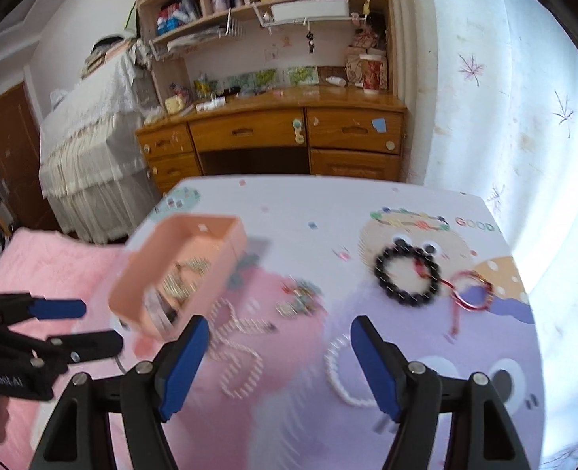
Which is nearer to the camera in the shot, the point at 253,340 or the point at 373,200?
the point at 253,340

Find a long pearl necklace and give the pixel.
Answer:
(238,361)

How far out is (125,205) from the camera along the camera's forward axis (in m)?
1.12

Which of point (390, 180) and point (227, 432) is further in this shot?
point (390, 180)

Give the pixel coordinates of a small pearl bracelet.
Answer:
[341, 373]

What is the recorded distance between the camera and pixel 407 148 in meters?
0.73

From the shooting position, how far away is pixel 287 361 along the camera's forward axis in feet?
0.68

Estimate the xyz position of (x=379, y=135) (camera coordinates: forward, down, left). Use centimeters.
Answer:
(73.5, -34.3, -30.7)

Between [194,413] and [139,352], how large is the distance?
10.6 cm

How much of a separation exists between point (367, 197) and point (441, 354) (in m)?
0.27

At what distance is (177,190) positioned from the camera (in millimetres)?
494

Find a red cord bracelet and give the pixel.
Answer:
[472, 290]

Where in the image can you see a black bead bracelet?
(405, 274)

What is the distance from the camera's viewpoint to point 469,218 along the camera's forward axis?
0.33 m

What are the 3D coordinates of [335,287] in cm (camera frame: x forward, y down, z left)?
(26.7, 5.9, -5.3)

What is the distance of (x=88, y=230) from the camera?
1389 mm

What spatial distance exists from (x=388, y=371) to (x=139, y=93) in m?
1.47

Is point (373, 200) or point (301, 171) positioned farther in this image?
point (301, 171)

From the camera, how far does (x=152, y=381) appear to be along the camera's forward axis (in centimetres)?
6.1

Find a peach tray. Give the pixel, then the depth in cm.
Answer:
(215, 235), 33.7 cm

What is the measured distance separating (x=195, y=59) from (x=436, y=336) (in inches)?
64.50

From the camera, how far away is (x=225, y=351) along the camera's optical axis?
221mm
